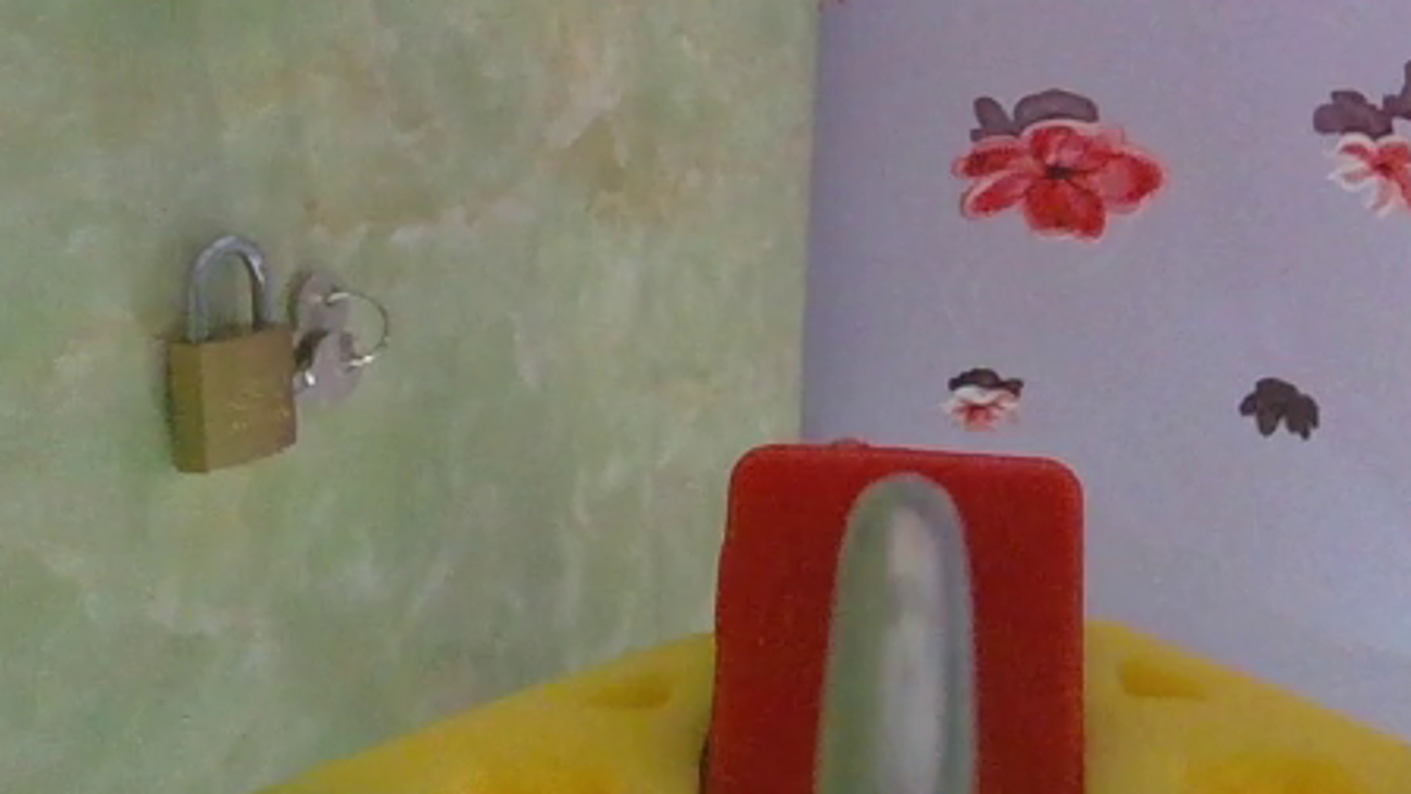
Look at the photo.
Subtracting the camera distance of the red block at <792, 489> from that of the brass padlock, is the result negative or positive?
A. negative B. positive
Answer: B.
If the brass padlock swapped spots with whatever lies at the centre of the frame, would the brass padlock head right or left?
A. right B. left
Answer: A.
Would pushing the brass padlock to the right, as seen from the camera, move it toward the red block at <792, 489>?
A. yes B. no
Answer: A.
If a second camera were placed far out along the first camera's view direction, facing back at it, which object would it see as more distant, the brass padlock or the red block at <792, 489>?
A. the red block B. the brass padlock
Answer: A.
